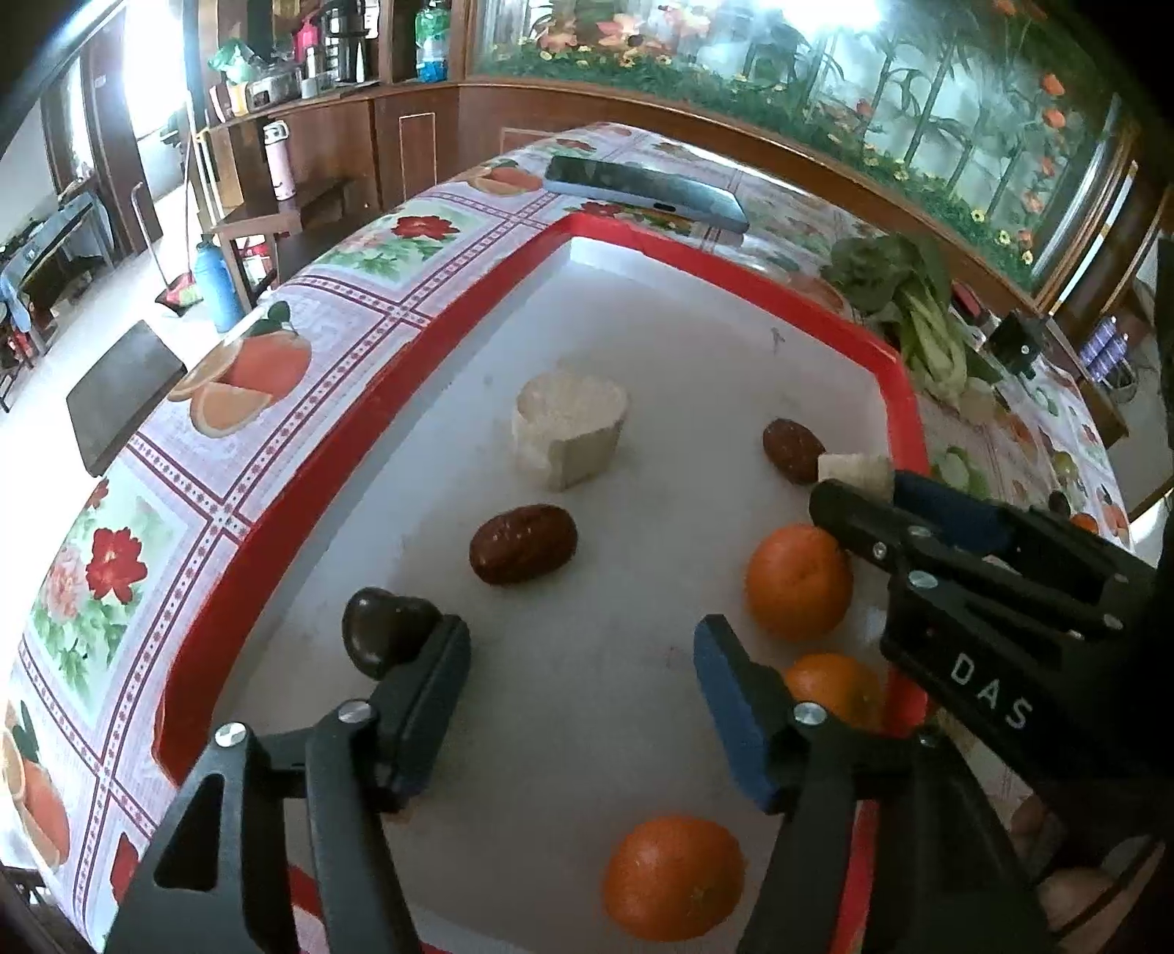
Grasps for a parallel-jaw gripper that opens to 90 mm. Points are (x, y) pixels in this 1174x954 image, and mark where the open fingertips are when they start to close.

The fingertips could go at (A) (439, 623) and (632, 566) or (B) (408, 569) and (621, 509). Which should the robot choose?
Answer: B

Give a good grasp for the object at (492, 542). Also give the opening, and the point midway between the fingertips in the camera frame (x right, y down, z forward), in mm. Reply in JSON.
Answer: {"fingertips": [[503, 506], [549, 600]], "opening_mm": 33, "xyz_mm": [-16, 14, 134]}

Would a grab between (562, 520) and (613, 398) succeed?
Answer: Yes

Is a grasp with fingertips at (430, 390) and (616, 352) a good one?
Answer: No

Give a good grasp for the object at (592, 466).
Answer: [[482, 429], [643, 459]]

